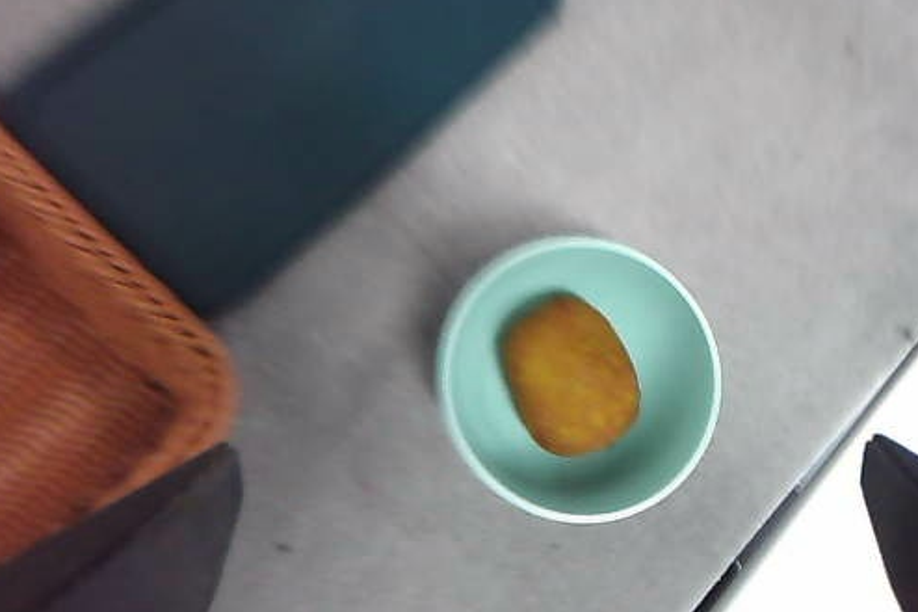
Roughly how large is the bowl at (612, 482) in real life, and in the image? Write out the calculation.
Actual span ≈ 12.2 cm
Edges: (578, 237), (578, 521)
Span in the image = 521 - 237 = 284 px
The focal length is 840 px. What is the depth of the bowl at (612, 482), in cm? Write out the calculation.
Depth = focal length · actual span / span in the image = 840 · 12.2 / 284 = 36.1 cm
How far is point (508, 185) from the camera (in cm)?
44.1
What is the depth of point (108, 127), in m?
0.426
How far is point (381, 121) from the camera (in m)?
0.440
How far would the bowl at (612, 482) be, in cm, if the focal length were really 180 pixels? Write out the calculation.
Depth = focal length · actual span / span in the image = 180 · 12.2 / 284 = 7.7 cm
